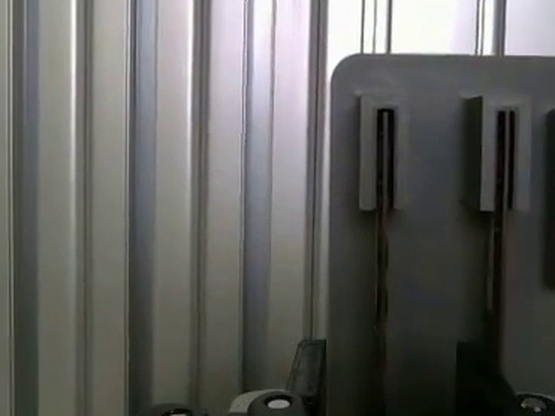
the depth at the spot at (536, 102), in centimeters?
Close to 18.2 centimeters.
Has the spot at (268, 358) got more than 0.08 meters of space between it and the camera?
Yes
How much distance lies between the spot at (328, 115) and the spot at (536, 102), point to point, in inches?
Just about 2.7 inches.
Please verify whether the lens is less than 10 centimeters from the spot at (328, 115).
No
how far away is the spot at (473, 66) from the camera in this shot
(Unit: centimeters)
Close to 18.6 centimeters.
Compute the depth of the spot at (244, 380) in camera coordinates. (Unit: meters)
Somewhere near 0.214 meters.
